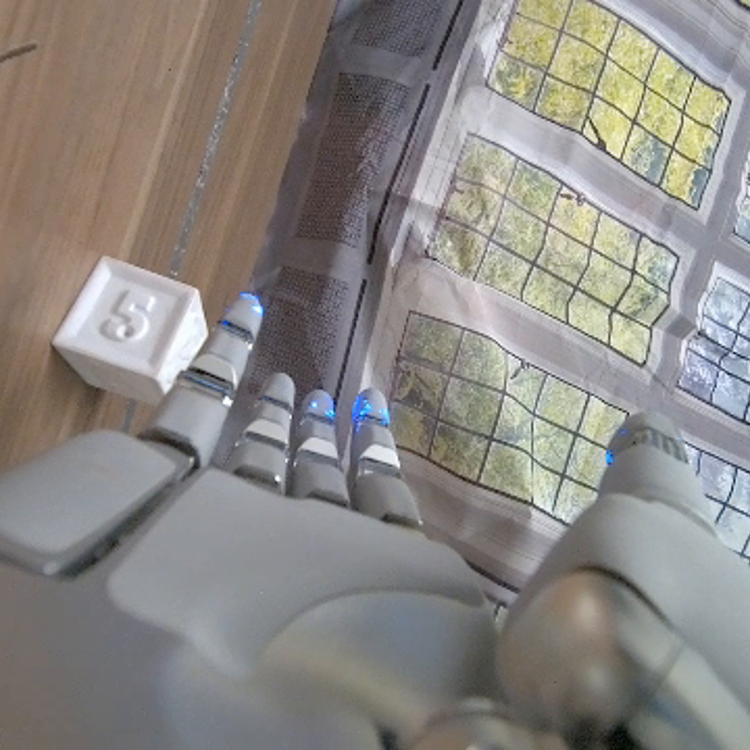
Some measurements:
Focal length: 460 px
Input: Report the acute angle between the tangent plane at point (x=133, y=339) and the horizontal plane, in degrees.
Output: 87°
